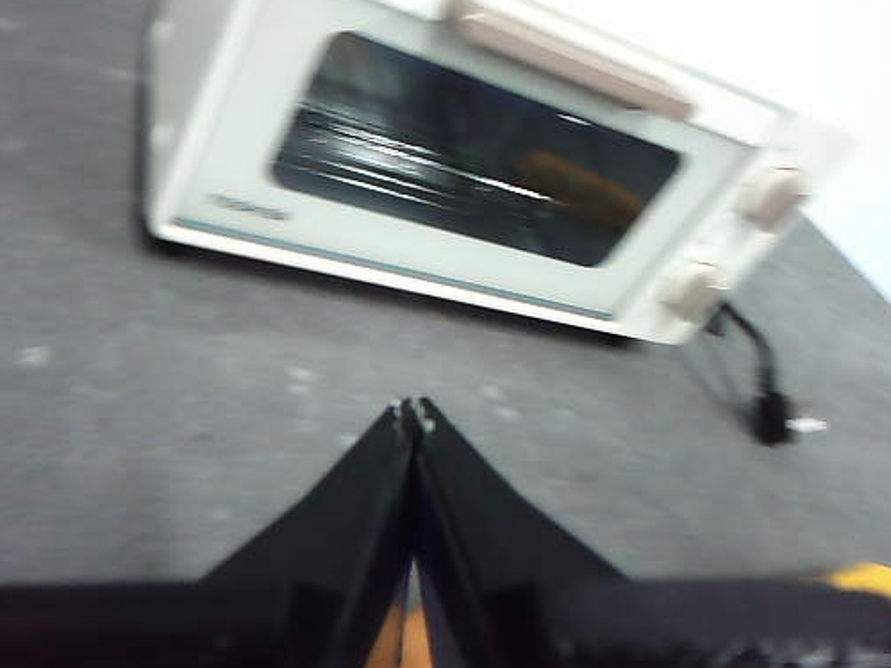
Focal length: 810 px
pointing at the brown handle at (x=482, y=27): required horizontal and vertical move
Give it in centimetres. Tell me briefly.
Roughly 2.8 centimetres to the right and 4.5 centimetres up.
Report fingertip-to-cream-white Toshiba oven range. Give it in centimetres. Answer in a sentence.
The gap is 32.1 centimetres.
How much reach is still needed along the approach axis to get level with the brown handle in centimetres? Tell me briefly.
23.9 centimetres.
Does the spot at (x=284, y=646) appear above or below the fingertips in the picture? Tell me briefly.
The spot at (x=284, y=646) appears below the fingertips in the picture.
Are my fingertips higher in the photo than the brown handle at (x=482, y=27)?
No.
